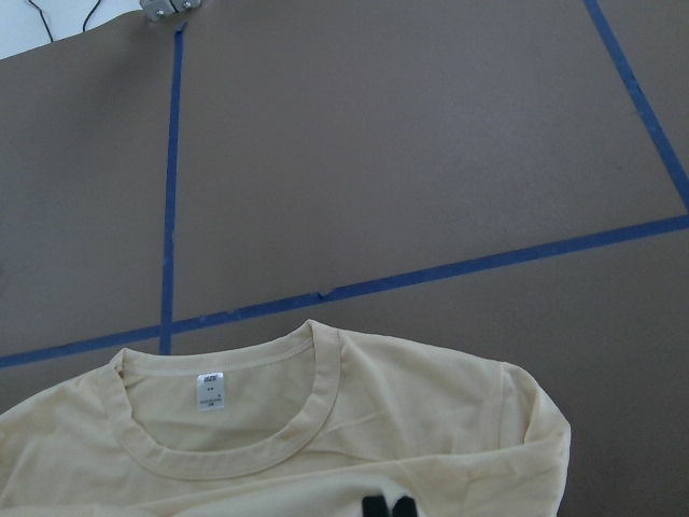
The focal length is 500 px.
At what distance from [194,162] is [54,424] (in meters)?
0.247

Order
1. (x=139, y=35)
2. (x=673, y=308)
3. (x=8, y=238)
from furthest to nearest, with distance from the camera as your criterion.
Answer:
(x=139, y=35) > (x=8, y=238) > (x=673, y=308)

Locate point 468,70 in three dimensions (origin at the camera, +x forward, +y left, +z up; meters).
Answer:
(0.435, -0.107, 0.163)

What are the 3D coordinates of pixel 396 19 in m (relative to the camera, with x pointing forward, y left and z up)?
(0.483, -0.049, 0.230)

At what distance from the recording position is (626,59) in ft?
1.315

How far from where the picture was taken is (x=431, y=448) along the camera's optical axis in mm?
312

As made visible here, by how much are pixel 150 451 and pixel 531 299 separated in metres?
0.286

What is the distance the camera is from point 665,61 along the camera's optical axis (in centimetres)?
39.1

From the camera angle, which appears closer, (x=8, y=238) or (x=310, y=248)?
(x=310, y=248)

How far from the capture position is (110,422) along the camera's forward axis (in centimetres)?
36.6

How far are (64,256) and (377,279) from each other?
11.51 inches

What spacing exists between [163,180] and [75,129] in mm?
145

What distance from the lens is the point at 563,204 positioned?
0.361 metres

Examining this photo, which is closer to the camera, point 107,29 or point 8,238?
point 8,238

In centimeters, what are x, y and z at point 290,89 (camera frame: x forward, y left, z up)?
(47.6, 5.3, 16.0)

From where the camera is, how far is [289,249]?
0.400 meters

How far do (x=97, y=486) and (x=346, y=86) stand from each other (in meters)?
0.381

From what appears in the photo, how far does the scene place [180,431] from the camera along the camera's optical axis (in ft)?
1.161

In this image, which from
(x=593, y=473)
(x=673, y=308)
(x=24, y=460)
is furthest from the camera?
(x=24, y=460)

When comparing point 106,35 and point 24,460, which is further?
point 106,35

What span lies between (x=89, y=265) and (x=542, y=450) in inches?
15.29

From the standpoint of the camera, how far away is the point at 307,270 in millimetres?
388

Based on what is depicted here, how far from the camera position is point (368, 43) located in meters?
0.478
